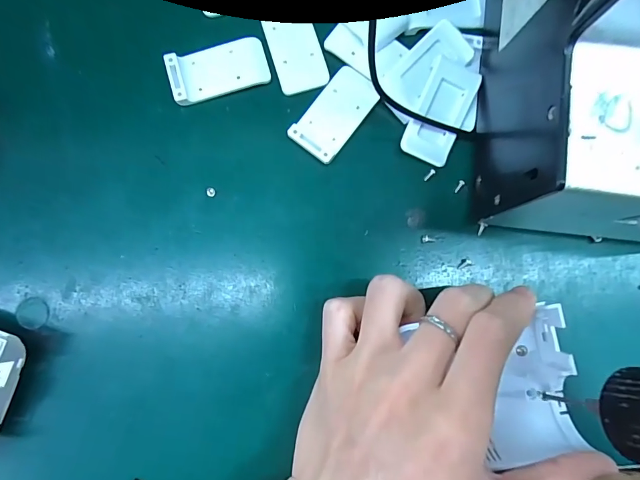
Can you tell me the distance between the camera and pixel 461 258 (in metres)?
0.219

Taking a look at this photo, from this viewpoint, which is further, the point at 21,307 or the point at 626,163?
the point at 21,307

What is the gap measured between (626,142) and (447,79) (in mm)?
97

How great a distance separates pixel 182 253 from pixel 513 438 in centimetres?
18.8

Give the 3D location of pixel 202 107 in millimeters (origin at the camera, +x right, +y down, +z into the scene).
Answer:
(-67, -75, 220)

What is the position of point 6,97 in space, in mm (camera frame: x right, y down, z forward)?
(-178, -81, 216)

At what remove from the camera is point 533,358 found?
0.657ft

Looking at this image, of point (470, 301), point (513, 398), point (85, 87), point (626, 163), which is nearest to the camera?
point (626, 163)

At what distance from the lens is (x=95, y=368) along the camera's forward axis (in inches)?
8.10

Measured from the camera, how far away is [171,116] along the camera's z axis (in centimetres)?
21.8

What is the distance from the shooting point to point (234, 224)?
0.704 feet

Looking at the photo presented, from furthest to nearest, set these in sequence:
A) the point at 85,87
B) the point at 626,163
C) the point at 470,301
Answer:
the point at 85,87
the point at 470,301
the point at 626,163

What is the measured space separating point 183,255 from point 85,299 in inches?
2.22

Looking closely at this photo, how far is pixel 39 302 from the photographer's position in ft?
0.671

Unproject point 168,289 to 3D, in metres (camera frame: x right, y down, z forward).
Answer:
(-0.082, 0.027, 0.209)

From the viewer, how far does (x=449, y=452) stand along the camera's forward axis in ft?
0.473

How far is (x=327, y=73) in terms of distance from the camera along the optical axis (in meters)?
0.226

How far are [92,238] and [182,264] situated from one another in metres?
0.051

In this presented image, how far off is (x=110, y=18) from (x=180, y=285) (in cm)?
16.2

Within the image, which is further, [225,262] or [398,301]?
[225,262]

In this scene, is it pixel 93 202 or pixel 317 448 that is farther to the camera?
pixel 93 202

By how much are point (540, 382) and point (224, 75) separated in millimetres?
231

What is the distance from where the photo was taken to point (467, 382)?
15.3 centimetres
